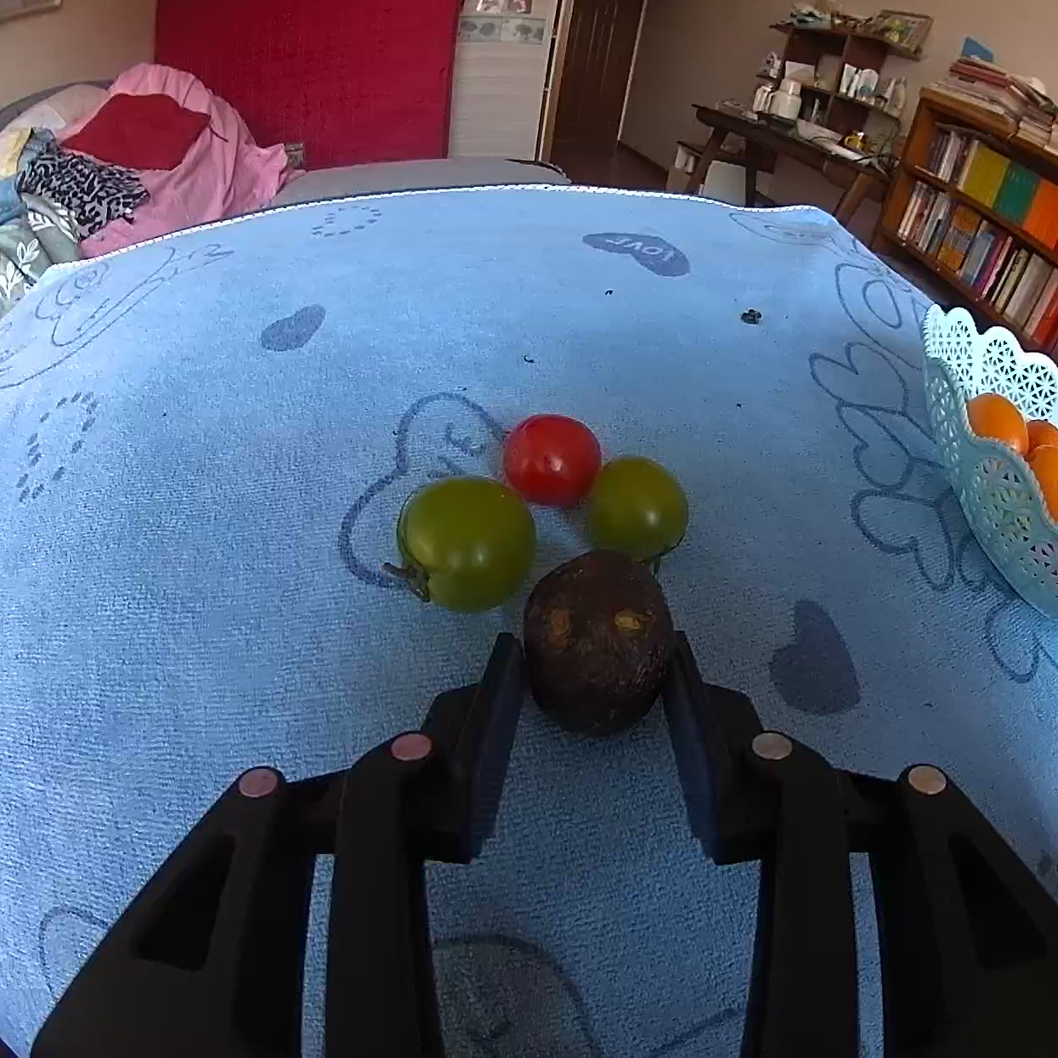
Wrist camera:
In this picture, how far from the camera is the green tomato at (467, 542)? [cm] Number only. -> 12.0
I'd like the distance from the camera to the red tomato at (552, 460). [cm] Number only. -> 14.9
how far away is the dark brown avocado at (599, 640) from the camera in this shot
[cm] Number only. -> 10.4
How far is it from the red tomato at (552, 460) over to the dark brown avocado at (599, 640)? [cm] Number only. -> 6.2
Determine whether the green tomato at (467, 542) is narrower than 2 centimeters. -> Nope.
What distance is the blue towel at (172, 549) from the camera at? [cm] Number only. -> 12.4
